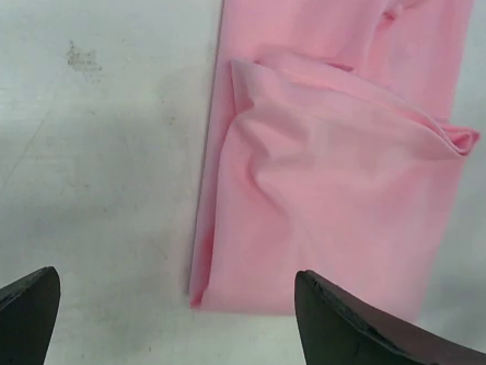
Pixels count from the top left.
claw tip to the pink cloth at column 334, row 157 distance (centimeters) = 17
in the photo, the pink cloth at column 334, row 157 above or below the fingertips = above
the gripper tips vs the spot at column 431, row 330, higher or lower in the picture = higher
